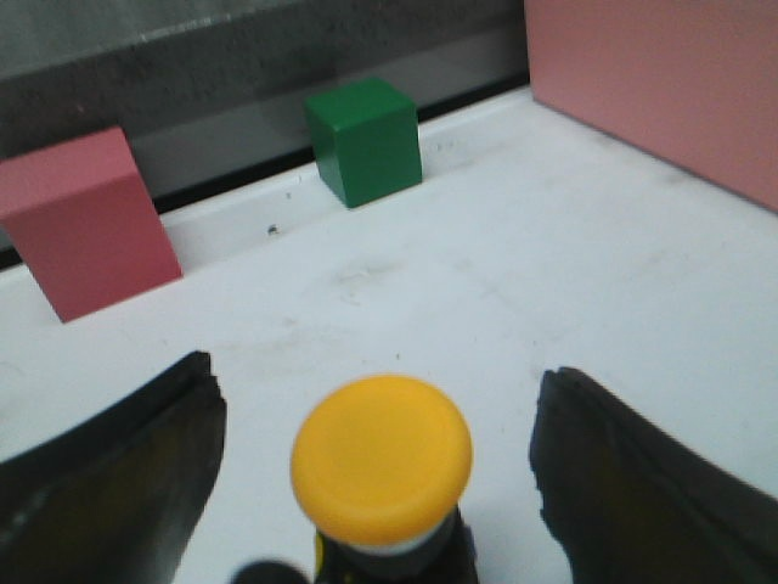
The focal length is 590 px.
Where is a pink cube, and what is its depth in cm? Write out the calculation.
Position in the image: (79, 218)
Opposite edges: (51, 148), (113, 301)
Span in the image = √((113 - 51)² + (301 - 148)²) = 165 px
Physical span ≈ 8.2 cm
Distance = focal length · physical span / span in the image = 590 · 8.2 / 165 = 29.3 cm
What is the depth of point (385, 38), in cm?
36.8
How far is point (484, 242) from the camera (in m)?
0.30
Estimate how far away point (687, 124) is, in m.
0.30
